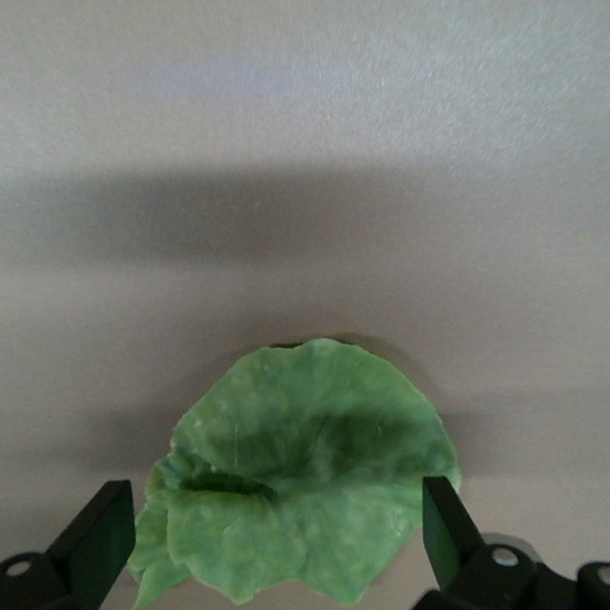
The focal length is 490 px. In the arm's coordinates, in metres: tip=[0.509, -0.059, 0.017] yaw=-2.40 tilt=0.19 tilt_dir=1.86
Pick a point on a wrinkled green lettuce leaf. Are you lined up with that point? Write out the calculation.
Wrinkled green lettuce leaf: pixel (300, 502)
Going straight down, the gripper lands at: (286, 452)
Error right in the picture ≈ 0.005 m
Error up in the picture ≈ -0.023 m
Picture right, in the arm's axes = (cos(yaw), sin(yaw)) = (cos(-2.40), sin(-2.40)) = (-0.737, -0.675)
Picture up, in the arm's axes = (-sin(yaw), cos(yaw)) = (0.675, -0.737)
Move = error right × picture right + error up × picture up = 0.005 × (-0.737, -0.675) + (-0.023) × (0.675, -0.737) = (-0.019, 0.014) m
Target = tip + move = (0.509, -0.059) + (-0.019, 0.014) = (0.490, -0.045) m
Length of the move = √((-0.019)² + 0.014²) = 0.024 m
Lined up (within 0.02 m)? 0.024 ≥ 0.02, so no
